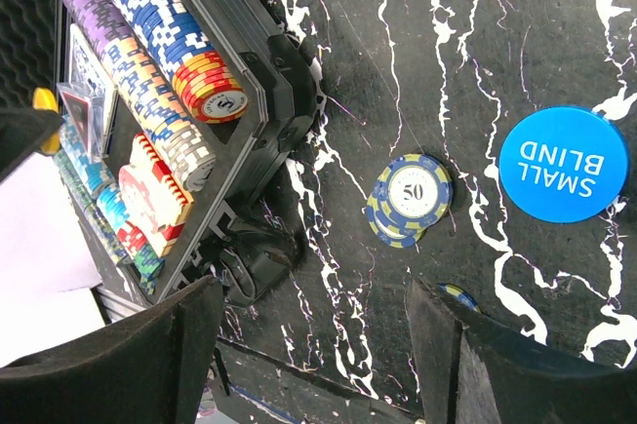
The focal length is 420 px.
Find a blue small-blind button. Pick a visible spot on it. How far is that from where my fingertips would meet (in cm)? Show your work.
Where the fingertips would meet: at (311, 285), depth: about 14.9 cm
Blue small-blind button: at (565, 155), depth: about 17.4 cm
Ahead = object depth - fingertip depth = 17.4 - 14.9 = 2.5 cm
Right of the fingertips: about 10.4 cm
Down from the fingertips: about -5.1 cm
Total distance = sqrt(ahead^2 + right^2 + down^2) = sqrt(2.5^2 + 10.4^2 + (-5.1)^2) = 11.8 cm
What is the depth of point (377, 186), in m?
0.241
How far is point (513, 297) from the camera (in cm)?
22.0
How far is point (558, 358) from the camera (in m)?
0.076
